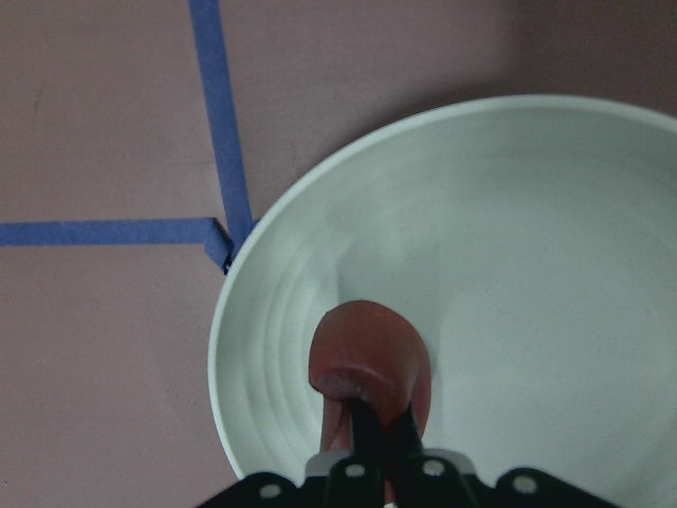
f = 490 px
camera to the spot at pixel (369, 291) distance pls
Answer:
It's about 17.5 centimetres away.
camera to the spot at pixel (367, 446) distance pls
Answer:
It's about 12.7 centimetres away.
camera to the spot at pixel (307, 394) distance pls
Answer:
It's about 19.5 centimetres away.
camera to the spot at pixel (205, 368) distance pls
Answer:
It's about 20.7 centimetres away.
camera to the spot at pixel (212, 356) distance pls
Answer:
It's about 16.7 centimetres away.
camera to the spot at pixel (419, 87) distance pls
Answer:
It's about 15.4 centimetres away.
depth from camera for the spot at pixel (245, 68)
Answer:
I'd estimate 16.1 centimetres.
